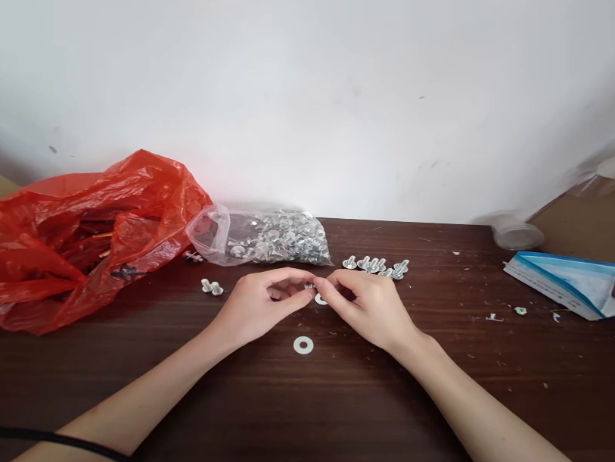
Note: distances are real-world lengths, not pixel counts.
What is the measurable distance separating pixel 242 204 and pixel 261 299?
238mm

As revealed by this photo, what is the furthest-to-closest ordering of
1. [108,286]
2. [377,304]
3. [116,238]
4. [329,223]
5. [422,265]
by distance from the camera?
[329,223] → [422,265] → [116,238] → [108,286] → [377,304]

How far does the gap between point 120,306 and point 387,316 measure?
302 millimetres

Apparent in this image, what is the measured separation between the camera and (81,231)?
37.4 cm

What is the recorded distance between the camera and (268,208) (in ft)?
1.386

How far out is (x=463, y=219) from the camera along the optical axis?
19.21 inches

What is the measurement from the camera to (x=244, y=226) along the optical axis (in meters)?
0.410

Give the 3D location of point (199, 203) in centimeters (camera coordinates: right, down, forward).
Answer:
(-15.9, -5.3, 35.3)

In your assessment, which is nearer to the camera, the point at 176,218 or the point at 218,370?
the point at 218,370

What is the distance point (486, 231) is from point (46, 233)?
722mm

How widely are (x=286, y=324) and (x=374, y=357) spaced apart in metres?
0.103

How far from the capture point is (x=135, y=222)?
318mm

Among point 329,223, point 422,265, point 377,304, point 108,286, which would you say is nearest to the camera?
point 377,304

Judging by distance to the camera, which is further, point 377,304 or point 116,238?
point 116,238

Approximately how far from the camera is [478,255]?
0.433m

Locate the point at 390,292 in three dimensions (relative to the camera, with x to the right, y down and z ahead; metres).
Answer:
(0.080, 0.079, 0.242)

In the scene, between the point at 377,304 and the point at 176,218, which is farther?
the point at 176,218

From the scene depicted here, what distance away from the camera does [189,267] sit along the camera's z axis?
34.4 centimetres

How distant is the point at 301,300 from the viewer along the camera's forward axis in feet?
0.824

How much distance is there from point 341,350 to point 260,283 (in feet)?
0.442

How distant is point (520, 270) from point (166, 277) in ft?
1.697

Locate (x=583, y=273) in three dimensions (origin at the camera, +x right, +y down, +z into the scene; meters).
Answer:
(0.375, 0.075, 0.345)

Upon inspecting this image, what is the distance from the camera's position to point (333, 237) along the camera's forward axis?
0.425 meters
